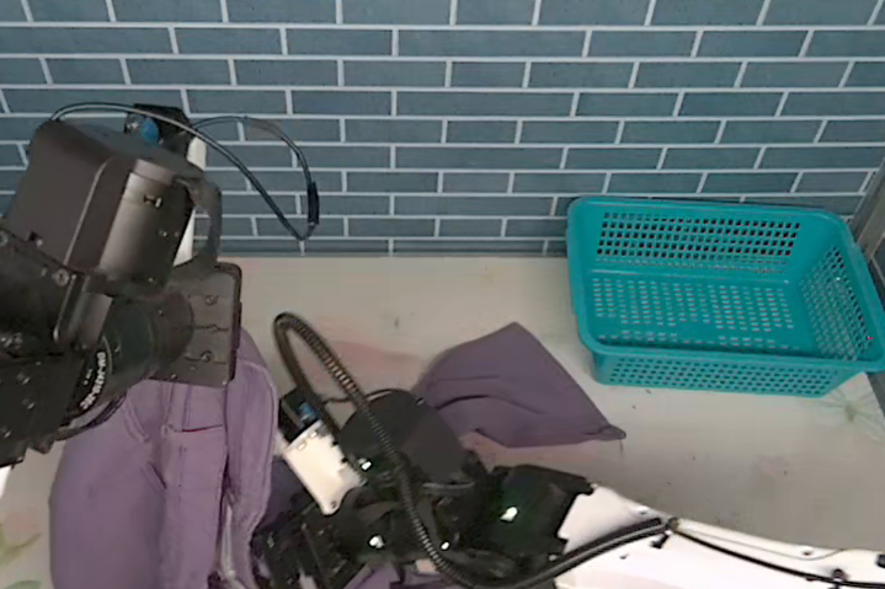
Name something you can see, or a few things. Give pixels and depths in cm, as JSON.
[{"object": "teal plastic basket", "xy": [668, 296], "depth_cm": 118.9}]
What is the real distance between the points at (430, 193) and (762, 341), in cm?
46.5
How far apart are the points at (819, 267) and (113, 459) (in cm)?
91.4
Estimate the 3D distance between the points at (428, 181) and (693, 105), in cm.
33.4
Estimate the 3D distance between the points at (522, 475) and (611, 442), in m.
0.458
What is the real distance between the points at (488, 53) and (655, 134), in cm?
24.6
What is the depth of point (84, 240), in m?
0.365
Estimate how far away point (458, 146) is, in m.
1.129
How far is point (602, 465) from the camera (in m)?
1.024
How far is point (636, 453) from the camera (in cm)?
104.2
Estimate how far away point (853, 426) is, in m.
1.069
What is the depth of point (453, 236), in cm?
123.8
